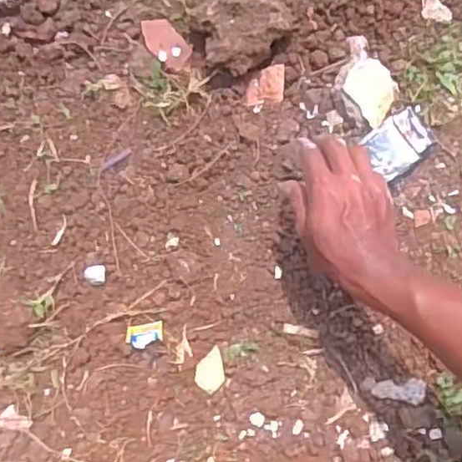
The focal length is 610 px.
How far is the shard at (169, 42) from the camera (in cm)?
67.6
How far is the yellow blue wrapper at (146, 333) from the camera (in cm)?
61.6
